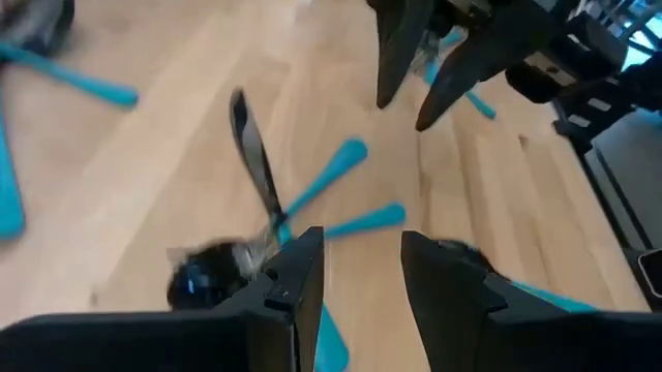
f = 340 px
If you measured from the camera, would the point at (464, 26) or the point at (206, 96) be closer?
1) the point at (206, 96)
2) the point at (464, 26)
2)
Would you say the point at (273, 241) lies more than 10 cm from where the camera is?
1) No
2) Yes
2)
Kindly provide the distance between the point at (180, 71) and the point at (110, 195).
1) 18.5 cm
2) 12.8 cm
2)
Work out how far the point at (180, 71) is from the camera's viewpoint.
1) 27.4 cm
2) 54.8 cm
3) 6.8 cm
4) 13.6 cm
1)
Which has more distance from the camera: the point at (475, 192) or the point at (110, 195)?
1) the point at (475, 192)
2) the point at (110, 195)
1)
